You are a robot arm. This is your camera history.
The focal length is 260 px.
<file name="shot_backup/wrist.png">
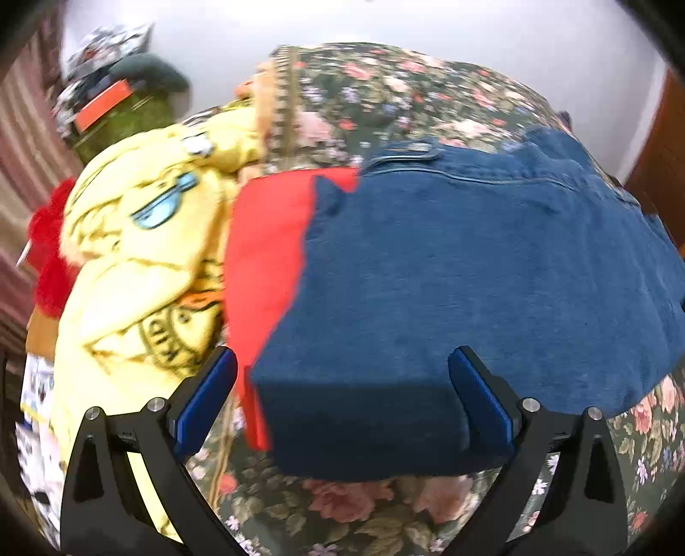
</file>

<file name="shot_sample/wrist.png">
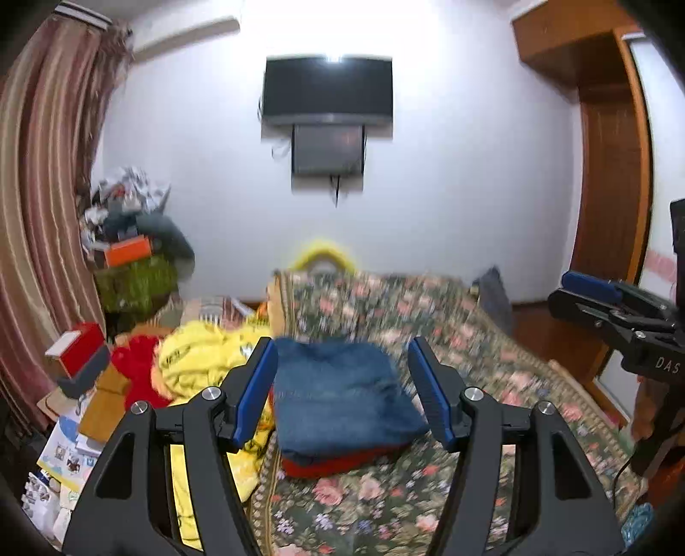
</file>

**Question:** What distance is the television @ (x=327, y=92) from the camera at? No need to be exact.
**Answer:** Looks like 48 inches.

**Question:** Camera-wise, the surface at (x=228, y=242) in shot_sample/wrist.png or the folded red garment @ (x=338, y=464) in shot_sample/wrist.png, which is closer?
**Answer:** The folded red garment @ (x=338, y=464) in shot_sample/wrist.png is in front.

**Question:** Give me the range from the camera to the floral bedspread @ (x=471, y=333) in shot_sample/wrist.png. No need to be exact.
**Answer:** Around 29 inches.

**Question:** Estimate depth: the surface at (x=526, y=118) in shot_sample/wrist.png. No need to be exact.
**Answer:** About 53 inches.

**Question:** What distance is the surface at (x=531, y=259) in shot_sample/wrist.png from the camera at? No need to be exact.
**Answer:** It's 70 inches away.

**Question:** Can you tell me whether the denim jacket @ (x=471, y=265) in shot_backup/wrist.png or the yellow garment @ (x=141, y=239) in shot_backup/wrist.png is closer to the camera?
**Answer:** It's the denim jacket.

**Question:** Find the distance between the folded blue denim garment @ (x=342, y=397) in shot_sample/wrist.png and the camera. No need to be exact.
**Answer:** Its depth is about 16 inches.

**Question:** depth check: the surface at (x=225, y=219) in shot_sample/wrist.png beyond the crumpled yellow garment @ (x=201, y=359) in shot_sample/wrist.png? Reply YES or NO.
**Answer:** YES

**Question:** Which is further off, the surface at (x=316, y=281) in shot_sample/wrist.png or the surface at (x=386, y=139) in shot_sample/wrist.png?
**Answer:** The farther one is the surface at (x=386, y=139) in shot_sample/wrist.png.

